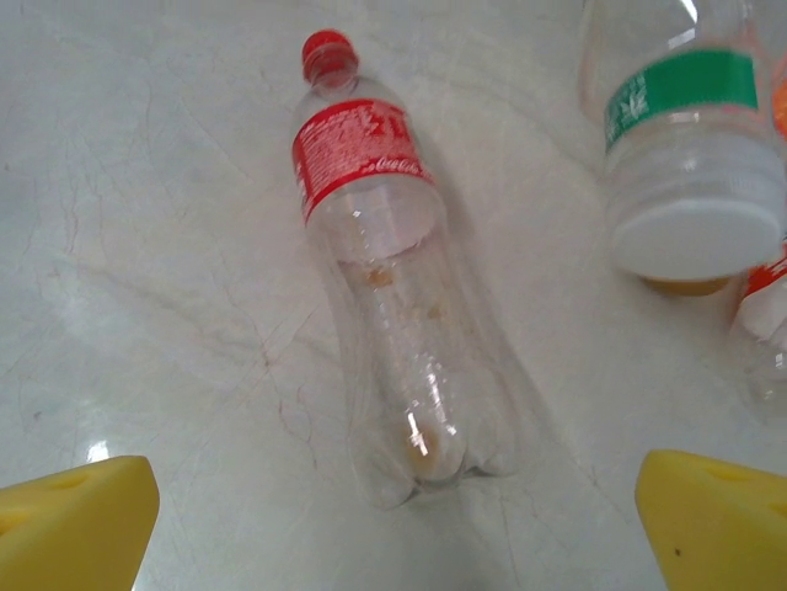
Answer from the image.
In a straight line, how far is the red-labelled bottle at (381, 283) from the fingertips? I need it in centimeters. 11.1
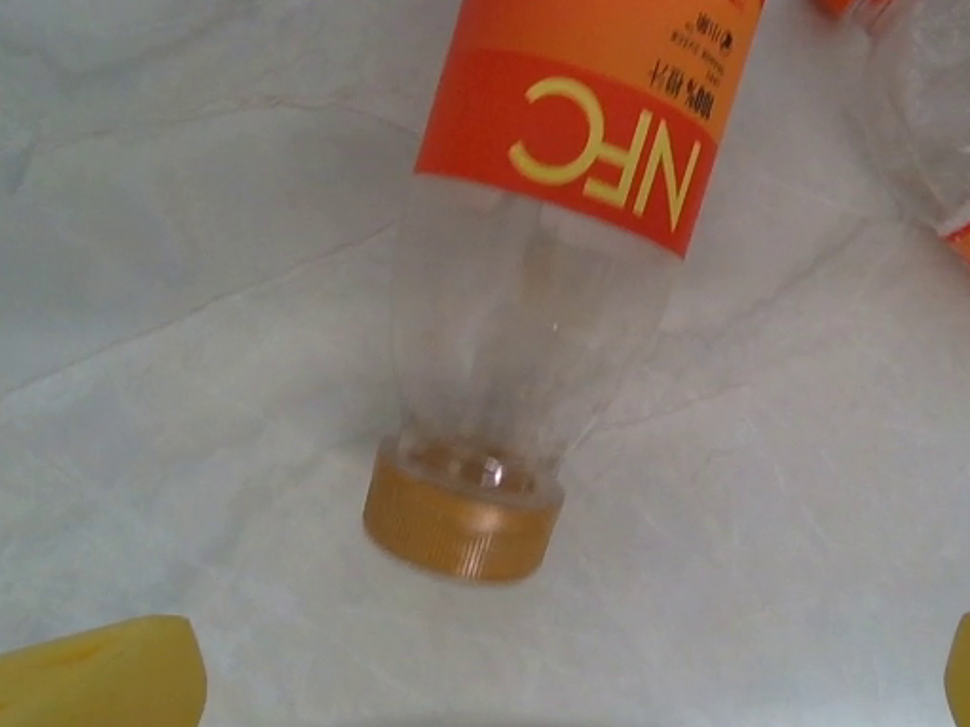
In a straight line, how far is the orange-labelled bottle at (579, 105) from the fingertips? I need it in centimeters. 8.6
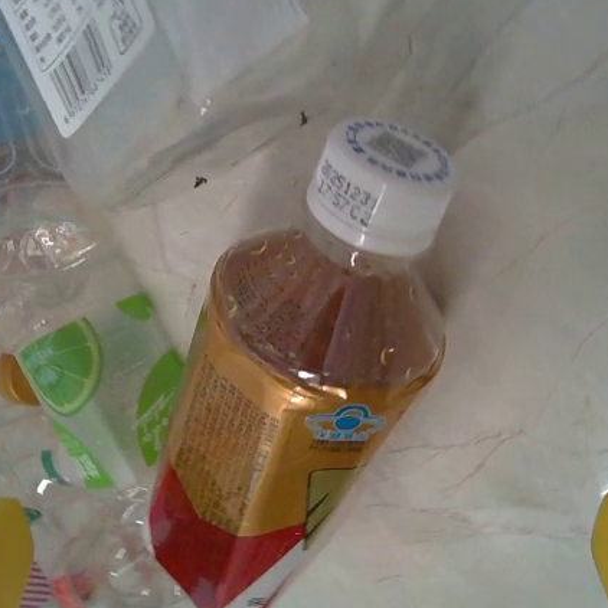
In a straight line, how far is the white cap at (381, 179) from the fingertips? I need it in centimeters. 6.4
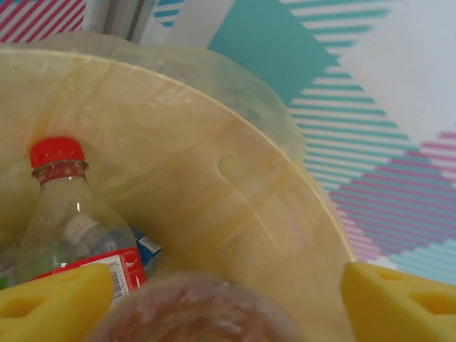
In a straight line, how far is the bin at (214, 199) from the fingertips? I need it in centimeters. 13.7
